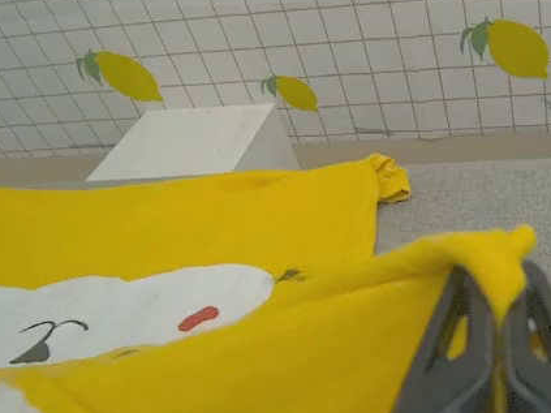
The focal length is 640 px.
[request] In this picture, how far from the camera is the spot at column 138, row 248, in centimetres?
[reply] About 42.6 centimetres.
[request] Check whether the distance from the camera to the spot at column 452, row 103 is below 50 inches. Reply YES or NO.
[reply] YES
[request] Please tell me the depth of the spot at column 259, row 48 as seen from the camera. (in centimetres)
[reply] 95.0 centimetres, roughly.
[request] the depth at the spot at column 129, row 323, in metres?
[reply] That's 0.364 metres.
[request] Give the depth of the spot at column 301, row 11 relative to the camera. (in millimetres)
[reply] Looks like 888 millimetres.
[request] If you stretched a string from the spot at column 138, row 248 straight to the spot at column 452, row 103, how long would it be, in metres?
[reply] That's roughly 0.595 metres.
